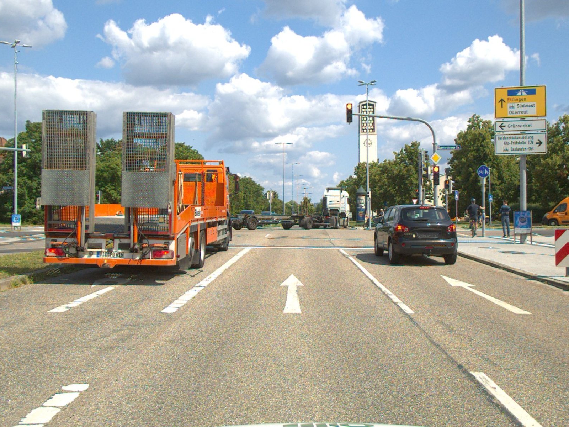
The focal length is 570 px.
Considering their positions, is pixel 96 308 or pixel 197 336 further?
pixel 96 308

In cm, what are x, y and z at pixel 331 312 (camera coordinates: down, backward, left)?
(137, -836, -68)

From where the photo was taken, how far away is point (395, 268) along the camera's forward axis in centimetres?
1450

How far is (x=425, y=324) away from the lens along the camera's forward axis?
7509 millimetres

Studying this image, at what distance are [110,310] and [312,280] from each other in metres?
4.68

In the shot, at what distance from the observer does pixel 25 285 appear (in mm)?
11210

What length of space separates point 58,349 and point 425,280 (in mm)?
7904

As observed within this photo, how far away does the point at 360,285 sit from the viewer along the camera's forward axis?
444 inches

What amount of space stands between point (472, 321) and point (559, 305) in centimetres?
226

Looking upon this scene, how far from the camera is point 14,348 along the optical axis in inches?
251

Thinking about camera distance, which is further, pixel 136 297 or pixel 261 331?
pixel 136 297

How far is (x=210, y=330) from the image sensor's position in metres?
7.27

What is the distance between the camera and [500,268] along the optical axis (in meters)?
14.3

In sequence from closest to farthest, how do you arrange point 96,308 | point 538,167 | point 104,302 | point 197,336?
point 197,336 < point 96,308 < point 104,302 < point 538,167

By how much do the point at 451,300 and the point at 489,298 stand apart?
29.2 inches

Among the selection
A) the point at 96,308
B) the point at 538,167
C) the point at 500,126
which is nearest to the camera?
the point at 96,308

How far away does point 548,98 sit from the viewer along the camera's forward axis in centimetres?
2196

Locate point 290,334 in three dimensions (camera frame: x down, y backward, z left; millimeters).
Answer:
(1399, -6982, -78)

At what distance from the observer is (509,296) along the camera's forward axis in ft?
32.5

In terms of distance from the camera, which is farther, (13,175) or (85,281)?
(13,175)

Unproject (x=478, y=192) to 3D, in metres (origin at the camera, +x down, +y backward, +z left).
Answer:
(-2.57, -74.42, -25.35)

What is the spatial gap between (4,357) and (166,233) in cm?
528

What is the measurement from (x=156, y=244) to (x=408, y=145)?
210 ft
